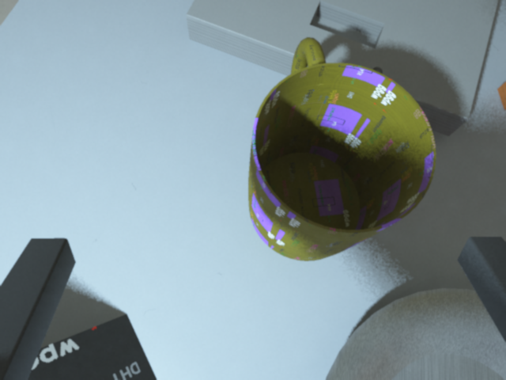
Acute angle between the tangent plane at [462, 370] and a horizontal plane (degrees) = 0
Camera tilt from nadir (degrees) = 18
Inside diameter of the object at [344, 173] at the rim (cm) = 8.3
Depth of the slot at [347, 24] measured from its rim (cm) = 1.6
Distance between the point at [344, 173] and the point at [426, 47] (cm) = 11.5
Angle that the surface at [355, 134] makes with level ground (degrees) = 89
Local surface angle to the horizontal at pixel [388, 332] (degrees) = 29
